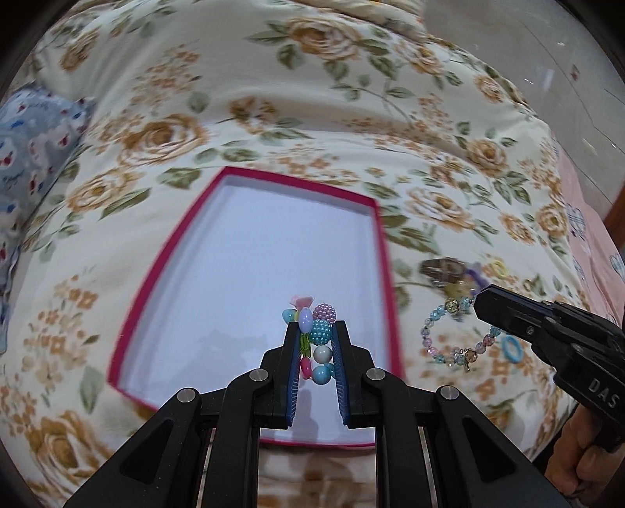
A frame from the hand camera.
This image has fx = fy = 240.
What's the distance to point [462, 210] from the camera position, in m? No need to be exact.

0.45m.

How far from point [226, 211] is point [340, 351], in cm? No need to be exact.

26cm.

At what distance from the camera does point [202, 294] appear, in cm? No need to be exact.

22cm.

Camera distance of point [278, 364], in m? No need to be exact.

0.08m.

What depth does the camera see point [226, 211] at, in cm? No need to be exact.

30cm.

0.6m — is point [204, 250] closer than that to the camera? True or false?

True.

